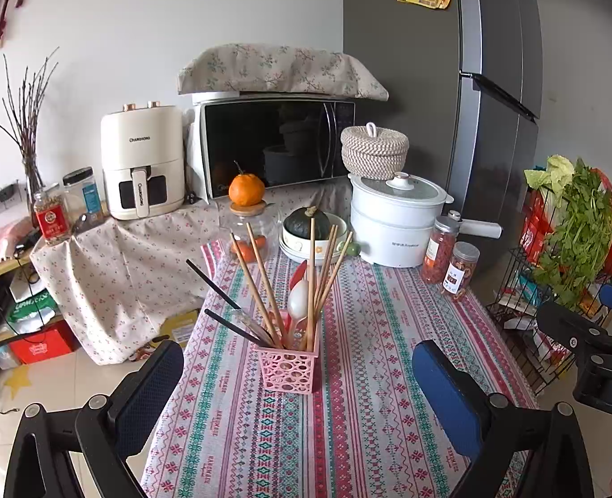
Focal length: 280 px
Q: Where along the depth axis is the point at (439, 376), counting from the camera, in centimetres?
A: 8.4
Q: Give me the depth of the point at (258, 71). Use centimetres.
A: 56.4
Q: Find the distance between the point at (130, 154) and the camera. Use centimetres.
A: 55.8
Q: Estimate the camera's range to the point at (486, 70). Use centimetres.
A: 53.8
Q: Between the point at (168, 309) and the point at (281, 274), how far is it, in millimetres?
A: 378
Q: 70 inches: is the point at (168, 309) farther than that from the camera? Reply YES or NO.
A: NO.
